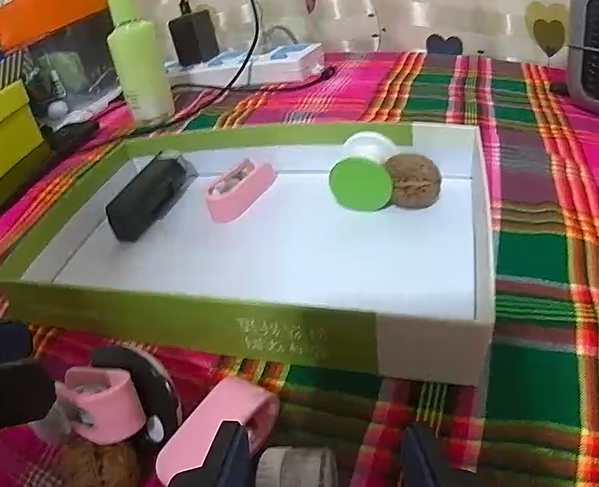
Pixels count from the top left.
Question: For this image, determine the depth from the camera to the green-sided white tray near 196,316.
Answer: about 16.0 cm

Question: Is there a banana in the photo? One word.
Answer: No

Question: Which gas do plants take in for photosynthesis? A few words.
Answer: Carbon dioxide

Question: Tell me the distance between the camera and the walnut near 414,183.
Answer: about 21.8 cm

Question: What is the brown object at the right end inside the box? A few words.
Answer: A walnut

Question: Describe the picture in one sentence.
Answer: A shallow green-edged box holding a few small objects sits on a colorful plaid cloth, with more items lying in front of it and a power strip and bottle behind.

